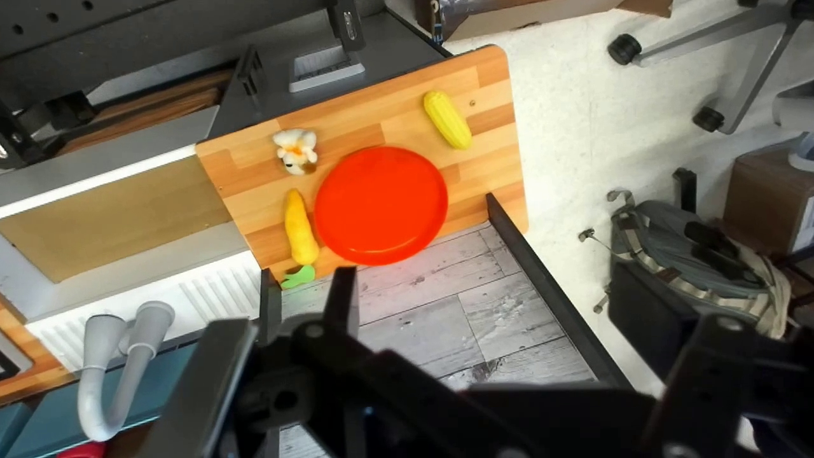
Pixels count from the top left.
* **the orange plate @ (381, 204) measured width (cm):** 18.0
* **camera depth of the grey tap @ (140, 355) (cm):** 60.0
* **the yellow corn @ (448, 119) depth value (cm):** 57.8
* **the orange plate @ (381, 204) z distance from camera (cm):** 63.3
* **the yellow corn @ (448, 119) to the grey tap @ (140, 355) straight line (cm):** 49.5
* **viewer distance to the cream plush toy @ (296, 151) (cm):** 55.2
